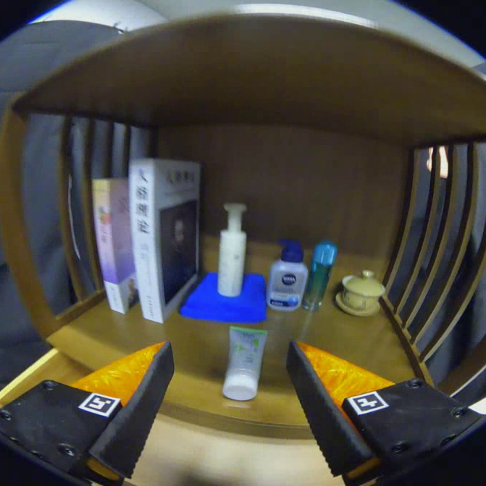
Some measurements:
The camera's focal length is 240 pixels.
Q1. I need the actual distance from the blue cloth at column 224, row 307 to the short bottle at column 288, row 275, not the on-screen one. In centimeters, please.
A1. About 11.5 cm, straight-line.

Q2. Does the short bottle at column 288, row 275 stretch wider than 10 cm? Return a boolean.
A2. False

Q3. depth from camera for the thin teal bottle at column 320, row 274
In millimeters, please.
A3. It's roughly 358 mm from the lens.

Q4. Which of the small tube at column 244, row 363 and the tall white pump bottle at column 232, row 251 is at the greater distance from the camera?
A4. Farther: the tall white pump bottle

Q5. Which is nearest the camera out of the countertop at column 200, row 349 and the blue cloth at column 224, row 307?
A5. The countertop is nearer the lens.

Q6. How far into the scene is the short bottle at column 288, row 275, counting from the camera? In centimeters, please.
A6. It's about 35.7 cm away.

